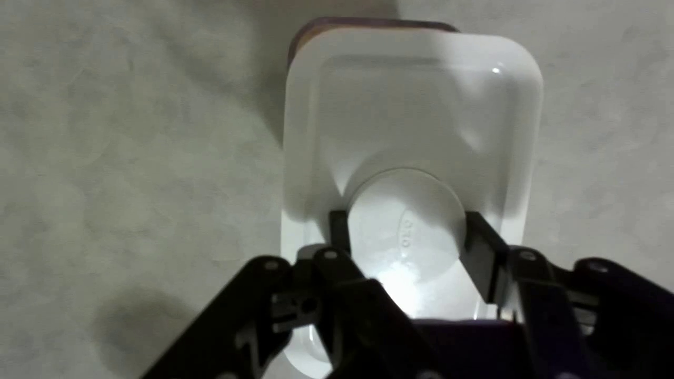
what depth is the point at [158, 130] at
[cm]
around 37.5 cm
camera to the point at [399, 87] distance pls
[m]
around 0.156 m
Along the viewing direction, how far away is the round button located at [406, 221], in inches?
around 6.4 in
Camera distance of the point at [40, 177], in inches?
around 15.2 in
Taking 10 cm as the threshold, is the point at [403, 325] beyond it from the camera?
no
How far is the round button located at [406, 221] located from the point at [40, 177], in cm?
around 39.8 cm
